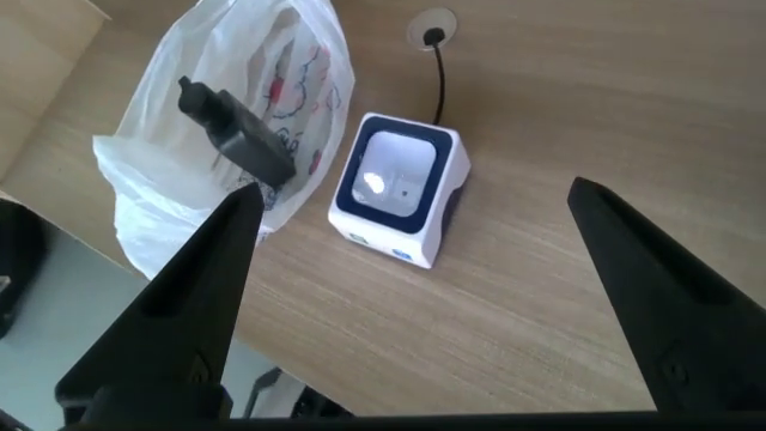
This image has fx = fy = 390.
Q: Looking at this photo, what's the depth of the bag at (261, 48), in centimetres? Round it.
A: 50 cm.
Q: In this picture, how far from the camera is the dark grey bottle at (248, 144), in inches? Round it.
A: 15 in.
